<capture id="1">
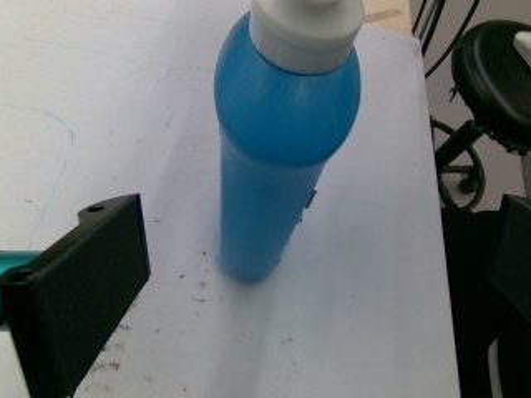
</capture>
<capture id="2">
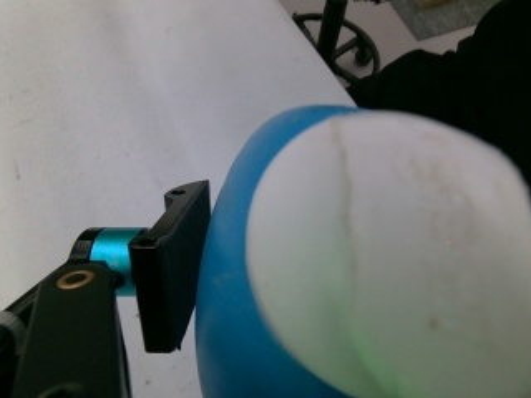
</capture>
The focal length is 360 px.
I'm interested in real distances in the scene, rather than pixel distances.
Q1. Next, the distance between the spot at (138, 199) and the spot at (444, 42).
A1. Around 126.5 cm, point to point.

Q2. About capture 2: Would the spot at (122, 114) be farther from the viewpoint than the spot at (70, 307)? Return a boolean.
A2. True

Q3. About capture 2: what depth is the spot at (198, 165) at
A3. Approximately 25.1 cm.

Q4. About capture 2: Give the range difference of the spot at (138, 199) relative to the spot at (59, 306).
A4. Looks like 17.5 cm.

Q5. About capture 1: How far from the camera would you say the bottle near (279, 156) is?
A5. Somewhere near 11.5 cm.

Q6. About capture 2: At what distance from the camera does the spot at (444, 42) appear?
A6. About 116.7 cm.

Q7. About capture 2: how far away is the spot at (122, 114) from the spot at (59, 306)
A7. It comes to 22.5 cm.

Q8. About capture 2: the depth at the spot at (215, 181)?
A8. I'd say 24.6 cm.

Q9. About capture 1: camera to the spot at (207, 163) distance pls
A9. I'd estimate 28.8 cm.

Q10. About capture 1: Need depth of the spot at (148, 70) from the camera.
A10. I'd say 32.0 cm.

